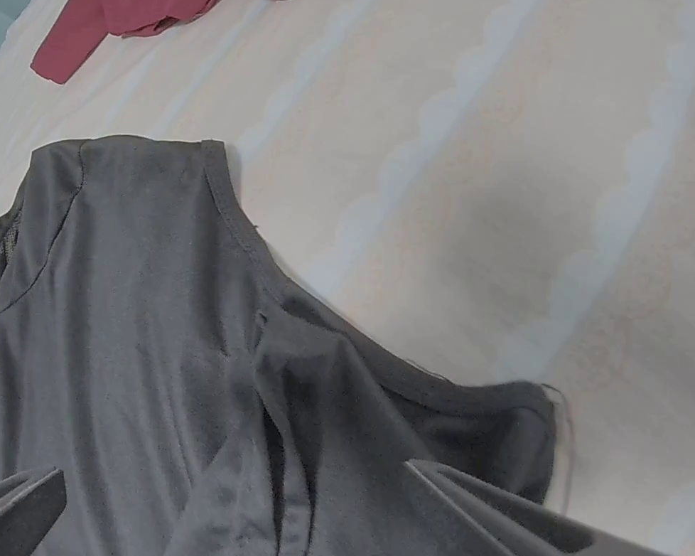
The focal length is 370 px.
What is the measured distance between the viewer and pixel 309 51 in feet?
0.61

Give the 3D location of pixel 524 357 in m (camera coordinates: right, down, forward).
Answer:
(0.060, 0.025, 0.124)

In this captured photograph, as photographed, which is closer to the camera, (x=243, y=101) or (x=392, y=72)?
(x=392, y=72)

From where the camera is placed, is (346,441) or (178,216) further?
(178,216)

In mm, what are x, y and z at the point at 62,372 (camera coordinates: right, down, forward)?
(-165, 58, 171)

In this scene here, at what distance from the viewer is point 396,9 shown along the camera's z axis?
0.17 metres

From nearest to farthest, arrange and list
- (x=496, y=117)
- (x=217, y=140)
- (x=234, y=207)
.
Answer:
(x=496, y=117) → (x=234, y=207) → (x=217, y=140)

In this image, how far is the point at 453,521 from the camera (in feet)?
0.24

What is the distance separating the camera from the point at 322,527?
0.386 ft

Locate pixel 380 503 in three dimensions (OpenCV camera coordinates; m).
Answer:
(0.015, 0.074, 0.115)

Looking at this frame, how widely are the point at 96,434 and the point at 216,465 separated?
85 mm

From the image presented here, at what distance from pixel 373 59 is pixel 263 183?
3.22 inches

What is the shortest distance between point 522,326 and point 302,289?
0.08 meters

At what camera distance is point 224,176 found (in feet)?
0.55

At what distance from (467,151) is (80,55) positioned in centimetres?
39.3

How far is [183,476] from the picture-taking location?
0.14 meters

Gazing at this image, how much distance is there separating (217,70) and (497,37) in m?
0.16

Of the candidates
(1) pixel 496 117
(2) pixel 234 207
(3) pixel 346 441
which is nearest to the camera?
(3) pixel 346 441

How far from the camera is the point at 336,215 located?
157 mm

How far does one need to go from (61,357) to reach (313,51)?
23.2cm

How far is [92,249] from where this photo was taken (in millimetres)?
194

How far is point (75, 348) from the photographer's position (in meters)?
0.17

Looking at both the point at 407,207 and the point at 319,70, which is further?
the point at 319,70
